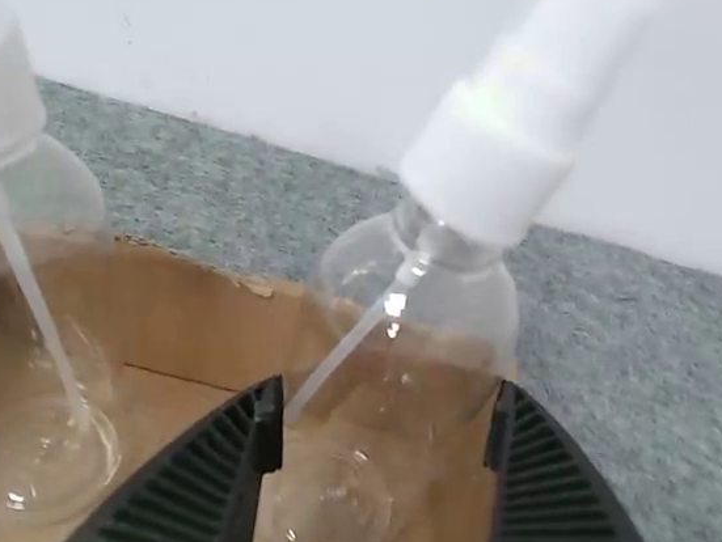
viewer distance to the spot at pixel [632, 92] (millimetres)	268
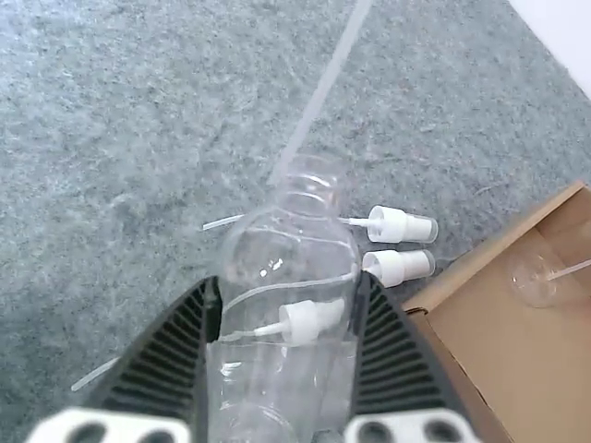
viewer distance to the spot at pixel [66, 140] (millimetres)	242
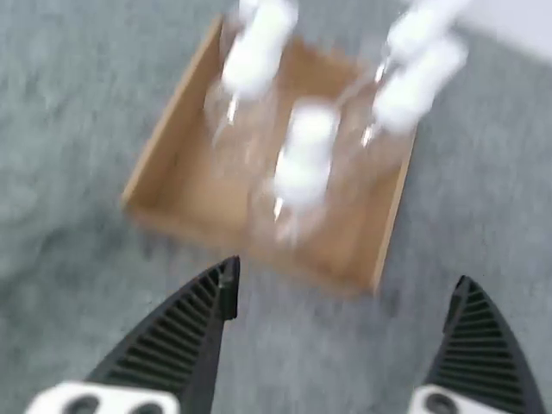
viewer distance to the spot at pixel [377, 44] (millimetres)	370
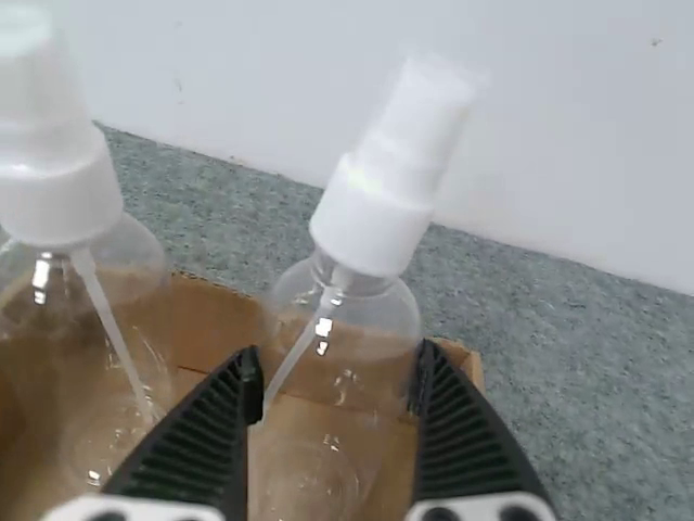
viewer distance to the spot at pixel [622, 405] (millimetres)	262
